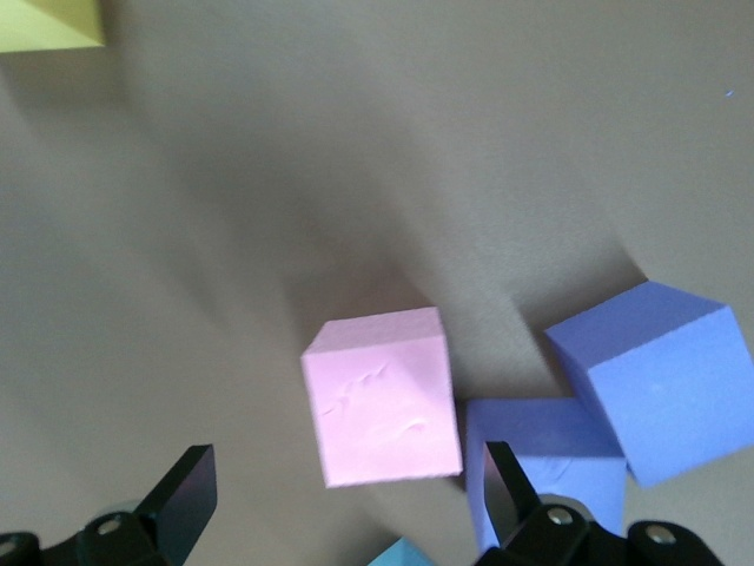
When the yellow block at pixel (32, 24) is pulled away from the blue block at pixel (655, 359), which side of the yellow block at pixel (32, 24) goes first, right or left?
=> left
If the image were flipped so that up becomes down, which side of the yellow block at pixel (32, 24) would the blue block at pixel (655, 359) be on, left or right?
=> right
